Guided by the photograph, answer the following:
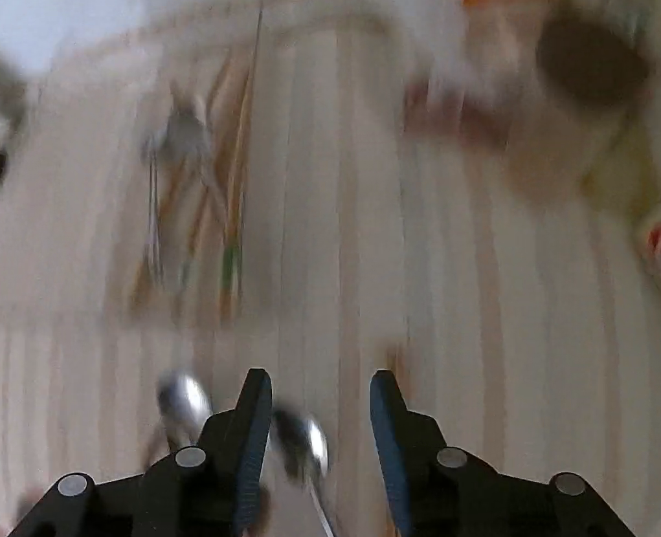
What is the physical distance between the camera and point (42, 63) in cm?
30.5

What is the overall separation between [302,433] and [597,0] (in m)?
0.289

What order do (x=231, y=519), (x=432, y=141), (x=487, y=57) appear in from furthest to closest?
(x=432, y=141) > (x=487, y=57) > (x=231, y=519)

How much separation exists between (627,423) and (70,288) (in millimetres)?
420

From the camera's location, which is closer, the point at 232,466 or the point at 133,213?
the point at 232,466

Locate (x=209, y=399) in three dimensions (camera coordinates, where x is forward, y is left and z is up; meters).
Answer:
(0.235, 0.077, -0.083)

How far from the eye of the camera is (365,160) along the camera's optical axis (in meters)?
0.263

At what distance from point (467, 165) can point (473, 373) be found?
0.135 meters

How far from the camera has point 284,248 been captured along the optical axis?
0.836ft

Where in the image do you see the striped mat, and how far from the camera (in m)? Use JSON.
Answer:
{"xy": [483, 326], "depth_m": 0.219}

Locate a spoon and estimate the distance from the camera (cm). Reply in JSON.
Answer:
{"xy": [316, 462], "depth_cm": 21.3}

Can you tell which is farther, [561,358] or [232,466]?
[561,358]

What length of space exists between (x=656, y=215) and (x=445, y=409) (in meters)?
0.198

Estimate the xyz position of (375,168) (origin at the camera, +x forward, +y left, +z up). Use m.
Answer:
(0.260, -0.031, 0.067)

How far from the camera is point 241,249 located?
0.260 metres

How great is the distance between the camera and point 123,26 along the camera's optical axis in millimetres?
286

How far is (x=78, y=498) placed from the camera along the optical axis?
57 mm

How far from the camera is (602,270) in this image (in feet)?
0.698

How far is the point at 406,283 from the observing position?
0.235 meters
